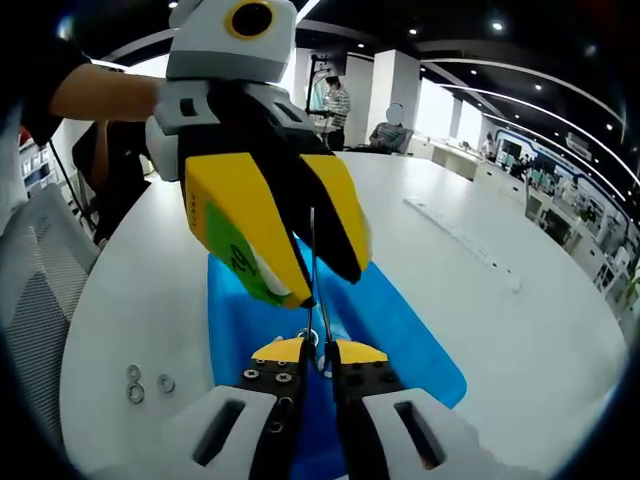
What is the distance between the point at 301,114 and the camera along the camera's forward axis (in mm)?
96

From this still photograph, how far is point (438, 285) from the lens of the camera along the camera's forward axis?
0.22m

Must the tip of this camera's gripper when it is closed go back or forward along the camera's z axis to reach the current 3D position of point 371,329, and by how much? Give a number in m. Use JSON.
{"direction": "forward", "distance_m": 0.031}

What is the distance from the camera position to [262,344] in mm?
145

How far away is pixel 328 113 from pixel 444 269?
1906 millimetres

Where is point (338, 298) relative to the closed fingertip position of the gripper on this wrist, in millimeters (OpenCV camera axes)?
(12, -12, 64)

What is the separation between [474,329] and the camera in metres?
0.16

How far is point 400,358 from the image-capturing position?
12.5cm

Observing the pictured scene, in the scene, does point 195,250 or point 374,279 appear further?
point 195,250

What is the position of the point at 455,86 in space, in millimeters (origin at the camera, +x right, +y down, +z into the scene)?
(3447, -4070, 3442)

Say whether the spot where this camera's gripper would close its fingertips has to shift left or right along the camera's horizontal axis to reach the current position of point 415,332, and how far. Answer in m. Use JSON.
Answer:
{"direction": "right", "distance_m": 0.055}

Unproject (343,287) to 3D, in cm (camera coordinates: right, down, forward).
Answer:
(2.1, 4.0, 19.6)

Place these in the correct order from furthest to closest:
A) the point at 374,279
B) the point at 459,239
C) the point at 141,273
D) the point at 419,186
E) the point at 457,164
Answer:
the point at 457,164 → the point at 419,186 → the point at 459,239 → the point at 141,273 → the point at 374,279

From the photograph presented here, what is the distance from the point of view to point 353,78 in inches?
130.72

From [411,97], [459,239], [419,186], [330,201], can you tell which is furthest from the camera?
[411,97]

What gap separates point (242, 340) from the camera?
5.63 inches

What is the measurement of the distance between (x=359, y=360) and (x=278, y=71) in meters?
0.17

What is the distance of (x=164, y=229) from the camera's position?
25.9 cm

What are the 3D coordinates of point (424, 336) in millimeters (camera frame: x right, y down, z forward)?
(62, 55, 108)

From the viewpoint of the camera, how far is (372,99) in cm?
357.9

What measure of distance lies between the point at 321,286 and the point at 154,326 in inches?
6.61

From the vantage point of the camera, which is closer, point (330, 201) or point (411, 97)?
point (330, 201)

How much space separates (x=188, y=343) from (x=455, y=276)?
30.0 cm

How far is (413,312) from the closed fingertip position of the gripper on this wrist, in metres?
0.06

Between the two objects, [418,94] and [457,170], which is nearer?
[457,170]

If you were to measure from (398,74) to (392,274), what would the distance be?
4.50 meters

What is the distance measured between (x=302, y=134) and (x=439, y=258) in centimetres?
25.5
